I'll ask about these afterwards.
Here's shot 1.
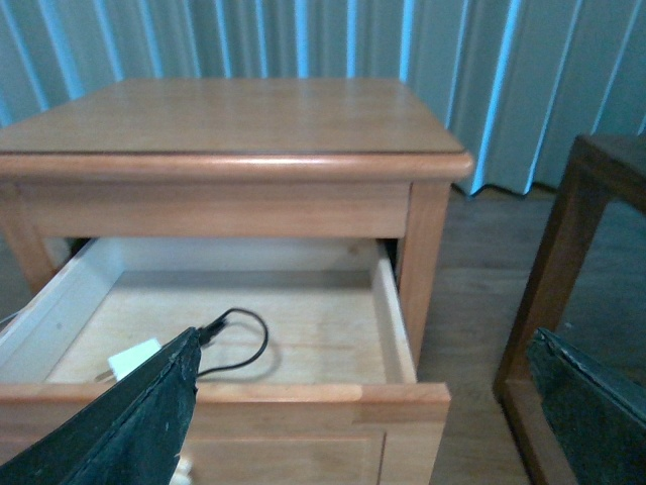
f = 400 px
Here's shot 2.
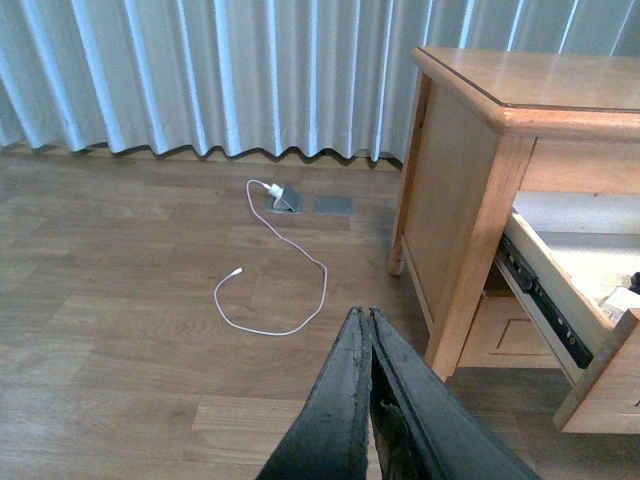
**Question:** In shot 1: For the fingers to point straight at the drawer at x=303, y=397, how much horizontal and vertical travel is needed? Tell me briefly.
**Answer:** Slide 2.1 cm left and 13.9 cm down.

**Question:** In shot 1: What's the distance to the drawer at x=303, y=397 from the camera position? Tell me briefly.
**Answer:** Approximately 25.2 cm.

